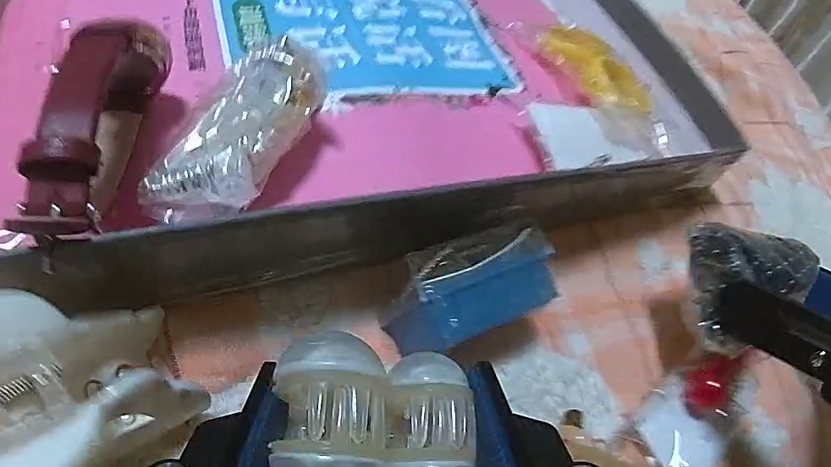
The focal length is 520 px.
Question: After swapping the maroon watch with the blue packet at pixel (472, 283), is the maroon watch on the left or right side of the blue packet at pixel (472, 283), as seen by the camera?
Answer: Right.

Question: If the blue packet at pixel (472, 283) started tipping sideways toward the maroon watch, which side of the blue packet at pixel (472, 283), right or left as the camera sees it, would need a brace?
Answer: Left.

